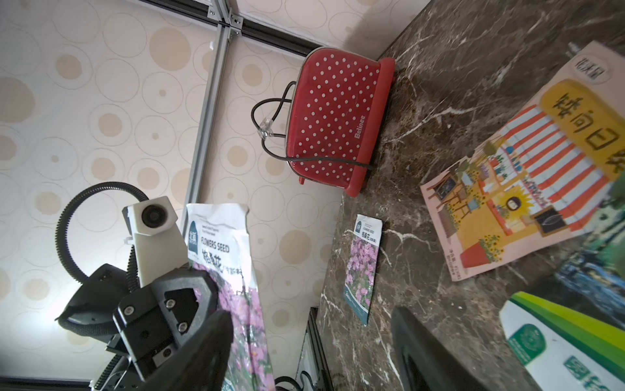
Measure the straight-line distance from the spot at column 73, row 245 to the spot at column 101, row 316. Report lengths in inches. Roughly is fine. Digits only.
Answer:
22
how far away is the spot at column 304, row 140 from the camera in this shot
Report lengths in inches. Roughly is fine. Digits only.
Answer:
17
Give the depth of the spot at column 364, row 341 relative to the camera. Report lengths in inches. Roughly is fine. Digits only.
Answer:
15
